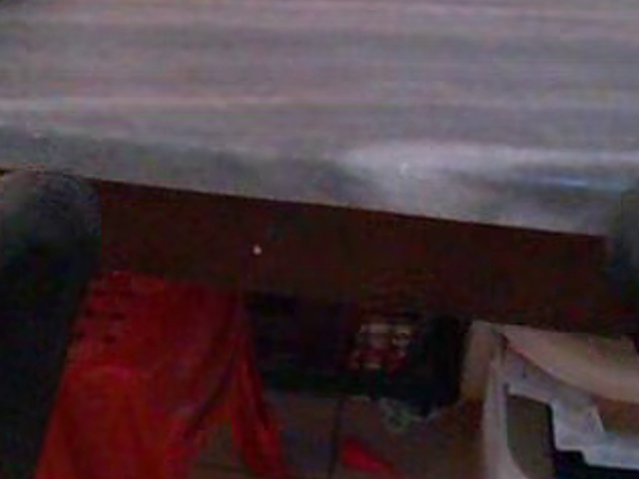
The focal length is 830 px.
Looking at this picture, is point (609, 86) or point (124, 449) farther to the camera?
point (124, 449)

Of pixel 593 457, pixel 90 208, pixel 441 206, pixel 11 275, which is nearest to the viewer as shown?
pixel 11 275

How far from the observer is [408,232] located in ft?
0.69

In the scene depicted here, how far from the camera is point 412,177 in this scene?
0.656ft

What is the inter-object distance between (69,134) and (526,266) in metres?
0.12

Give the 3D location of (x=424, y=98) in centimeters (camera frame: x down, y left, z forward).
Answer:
(-3.8, -2.9, 22.0)

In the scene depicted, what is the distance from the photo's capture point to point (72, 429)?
1.632ft

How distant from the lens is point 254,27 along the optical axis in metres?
0.24

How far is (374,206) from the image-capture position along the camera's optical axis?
20.6cm

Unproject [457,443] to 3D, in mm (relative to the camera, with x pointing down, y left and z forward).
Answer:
(224, -153, 933)

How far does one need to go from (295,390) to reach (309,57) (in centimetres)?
75.6

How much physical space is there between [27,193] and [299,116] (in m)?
0.13

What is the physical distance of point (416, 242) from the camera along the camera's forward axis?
21.3 cm

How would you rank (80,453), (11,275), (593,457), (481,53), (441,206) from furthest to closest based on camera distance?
(593,457), (80,453), (481,53), (441,206), (11,275)

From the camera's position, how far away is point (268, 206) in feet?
0.69

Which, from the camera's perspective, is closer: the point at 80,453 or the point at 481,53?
the point at 481,53

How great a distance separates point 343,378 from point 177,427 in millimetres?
423

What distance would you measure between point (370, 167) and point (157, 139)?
0.05 metres

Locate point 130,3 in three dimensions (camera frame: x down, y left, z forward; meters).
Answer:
(-0.075, 0.059, 0.254)

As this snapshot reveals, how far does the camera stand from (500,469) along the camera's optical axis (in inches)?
29.75

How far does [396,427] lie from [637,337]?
870 mm

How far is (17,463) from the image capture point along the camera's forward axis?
0.262 ft

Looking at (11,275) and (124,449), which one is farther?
(124,449)
